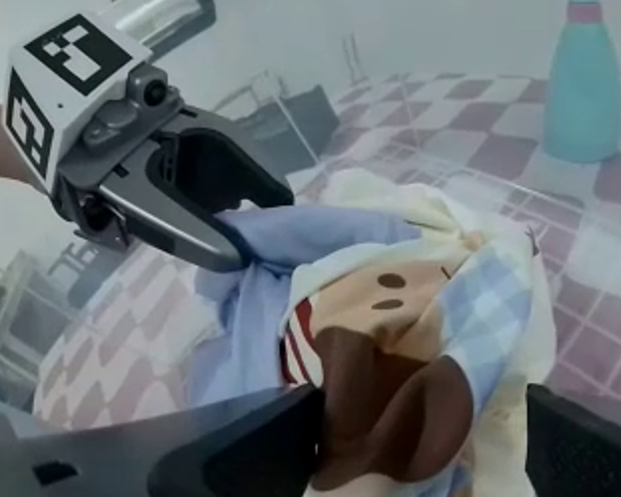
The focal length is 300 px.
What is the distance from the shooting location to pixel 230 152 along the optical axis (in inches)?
8.82

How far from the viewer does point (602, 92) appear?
0.16 metres

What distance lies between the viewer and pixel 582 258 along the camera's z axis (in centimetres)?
16.0

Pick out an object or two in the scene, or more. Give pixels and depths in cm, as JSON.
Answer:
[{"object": "cartoon-print cloth", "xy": [422, 382], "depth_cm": 8.3}]

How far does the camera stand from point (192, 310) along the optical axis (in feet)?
1.22

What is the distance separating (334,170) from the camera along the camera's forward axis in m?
0.42

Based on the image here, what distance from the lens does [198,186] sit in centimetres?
24.7

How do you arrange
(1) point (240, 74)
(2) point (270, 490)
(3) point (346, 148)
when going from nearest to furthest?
1. (2) point (270, 490)
2. (3) point (346, 148)
3. (1) point (240, 74)

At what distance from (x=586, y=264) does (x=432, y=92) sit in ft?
1.39

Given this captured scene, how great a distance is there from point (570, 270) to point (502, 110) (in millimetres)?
278

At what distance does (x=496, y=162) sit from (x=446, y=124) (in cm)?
12.6

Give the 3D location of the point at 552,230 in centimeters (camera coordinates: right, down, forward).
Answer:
(18.9, -1.4, 18.8)

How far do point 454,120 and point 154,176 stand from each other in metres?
0.37

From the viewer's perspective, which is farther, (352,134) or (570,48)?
(352,134)

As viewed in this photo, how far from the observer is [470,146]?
311 mm

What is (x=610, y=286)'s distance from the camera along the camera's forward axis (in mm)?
136

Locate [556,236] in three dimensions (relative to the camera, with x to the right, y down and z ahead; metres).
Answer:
(0.189, -0.009, 0.183)

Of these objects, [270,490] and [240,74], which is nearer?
[270,490]
